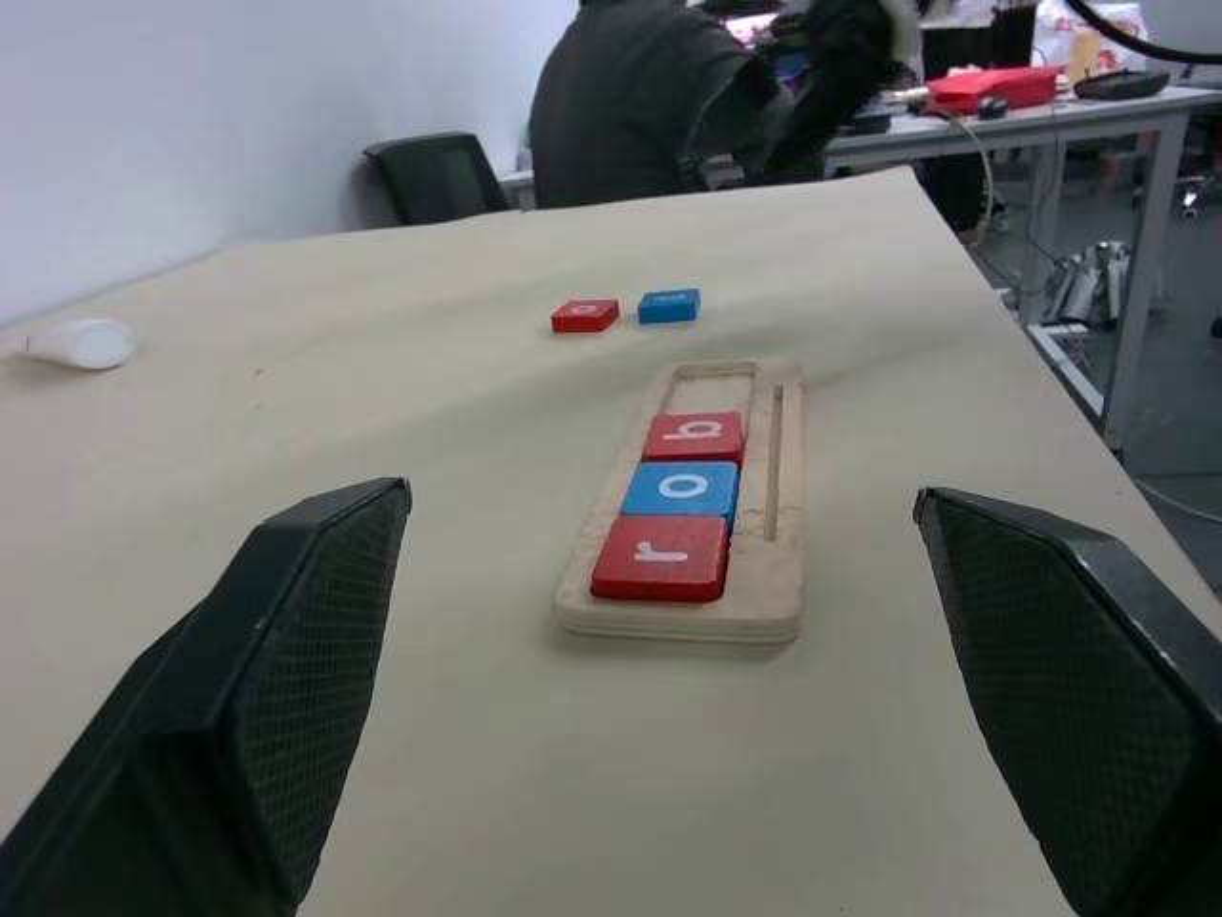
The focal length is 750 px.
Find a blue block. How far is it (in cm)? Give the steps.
Location: (669, 488)
Edge pixels: (631, 485), (735, 493)
Size in the image = sqrt((735 - 631)^2 + (493 - 485)^2) = 104 px
Actual size: about 3.2 cm
Depth = focal length * actual size / size in the image = 750 * 3.2 / 104 = 23.1 cm
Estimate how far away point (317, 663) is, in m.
0.071
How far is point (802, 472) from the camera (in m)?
0.243
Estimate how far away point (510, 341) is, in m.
0.426
